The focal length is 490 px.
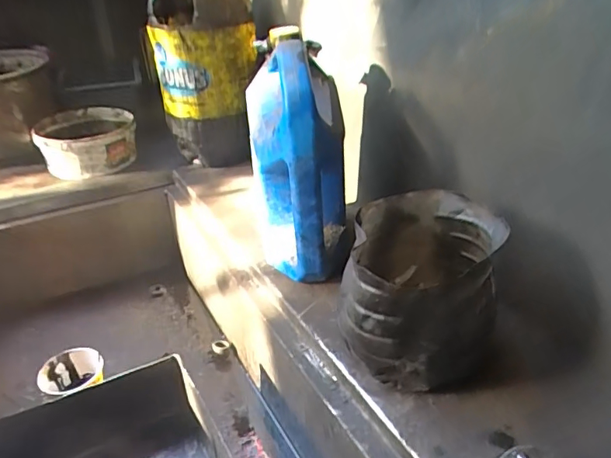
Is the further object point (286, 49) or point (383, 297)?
point (286, 49)

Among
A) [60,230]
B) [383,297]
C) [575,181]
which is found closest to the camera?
[383,297]

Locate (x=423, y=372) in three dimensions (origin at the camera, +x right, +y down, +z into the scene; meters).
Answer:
(0.120, 0.147, 0.499)

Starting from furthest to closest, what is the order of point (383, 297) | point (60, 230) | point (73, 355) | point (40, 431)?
point (60, 230) → point (73, 355) → point (40, 431) → point (383, 297)

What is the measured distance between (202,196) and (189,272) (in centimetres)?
16.4

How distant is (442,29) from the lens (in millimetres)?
586

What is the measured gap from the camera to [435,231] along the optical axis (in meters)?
0.584

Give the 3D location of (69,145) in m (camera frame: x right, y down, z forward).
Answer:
(-0.456, -0.161, 0.941)

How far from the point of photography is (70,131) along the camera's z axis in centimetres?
107.7

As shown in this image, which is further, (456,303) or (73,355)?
(73,355)

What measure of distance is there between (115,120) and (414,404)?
35.52 inches

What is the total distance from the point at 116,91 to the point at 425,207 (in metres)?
0.982

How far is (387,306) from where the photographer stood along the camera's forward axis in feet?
1.498

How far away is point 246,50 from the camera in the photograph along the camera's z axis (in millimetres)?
889

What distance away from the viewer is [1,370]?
2.692 feet

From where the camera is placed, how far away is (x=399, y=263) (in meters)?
0.609

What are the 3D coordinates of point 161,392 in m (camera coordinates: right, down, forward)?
(-0.199, 0.225, 0.672)

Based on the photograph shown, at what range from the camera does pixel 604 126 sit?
0.464m

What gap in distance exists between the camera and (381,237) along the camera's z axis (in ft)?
1.920

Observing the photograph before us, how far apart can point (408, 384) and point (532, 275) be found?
18.6cm

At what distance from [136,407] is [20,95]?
668mm

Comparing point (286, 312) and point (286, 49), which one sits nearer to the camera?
point (286, 49)

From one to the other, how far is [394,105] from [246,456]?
54.7cm
